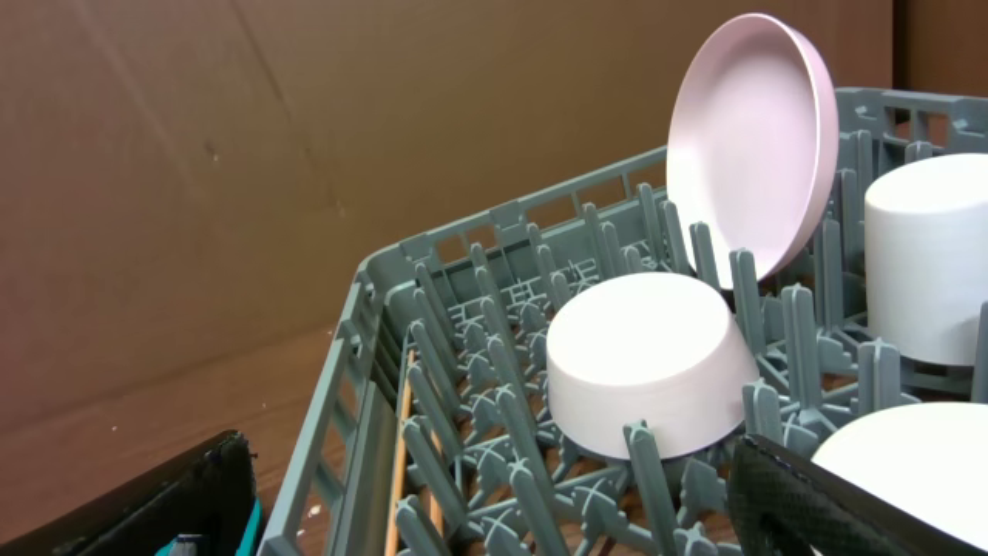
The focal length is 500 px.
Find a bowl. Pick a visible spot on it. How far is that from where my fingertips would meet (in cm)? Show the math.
Where the fingertips would meet: at (488, 460), depth ≈ 9.5 cm
Bowl: at (649, 363), depth ≈ 24.3 cm
Forward = object depth − fingertip depth = 24.3 − 9.5 = 14.8 cm
Right of the fingertips ≈ 7.8 cm
Down from the fingertips ≈ 0.8 cm
Distance = √(forward² + right² + down²) = √(14.8² + 7.8² + 0.8²) = 16.7 cm
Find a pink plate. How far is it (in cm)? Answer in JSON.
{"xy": [758, 139], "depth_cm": 35.4}
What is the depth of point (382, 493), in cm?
31.3
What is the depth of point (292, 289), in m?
0.630
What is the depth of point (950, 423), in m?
0.146
